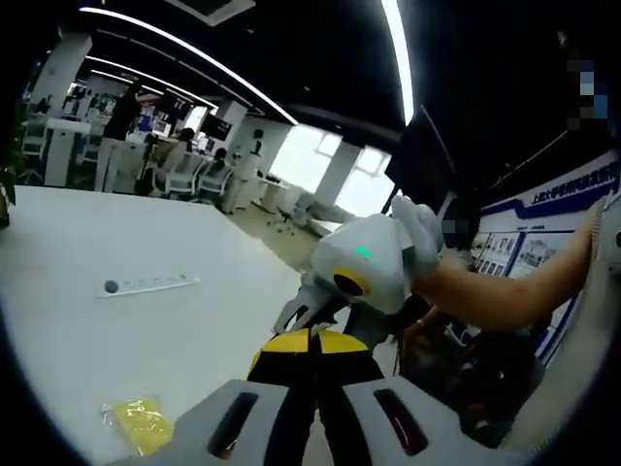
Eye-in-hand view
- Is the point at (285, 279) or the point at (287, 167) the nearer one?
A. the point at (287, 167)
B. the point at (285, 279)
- B. the point at (285, 279)
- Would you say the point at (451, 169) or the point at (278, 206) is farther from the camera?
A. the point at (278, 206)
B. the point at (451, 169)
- A. the point at (278, 206)
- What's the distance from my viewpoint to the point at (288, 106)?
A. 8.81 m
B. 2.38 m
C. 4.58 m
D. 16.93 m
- C. 4.58 m
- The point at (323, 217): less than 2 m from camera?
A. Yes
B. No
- B. No
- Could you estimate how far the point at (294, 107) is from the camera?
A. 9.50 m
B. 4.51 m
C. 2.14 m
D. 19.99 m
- B. 4.51 m
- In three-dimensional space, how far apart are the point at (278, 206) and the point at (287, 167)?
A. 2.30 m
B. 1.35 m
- B. 1.35 m
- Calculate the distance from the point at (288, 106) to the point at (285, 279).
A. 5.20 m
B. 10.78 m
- A. 5.20 m
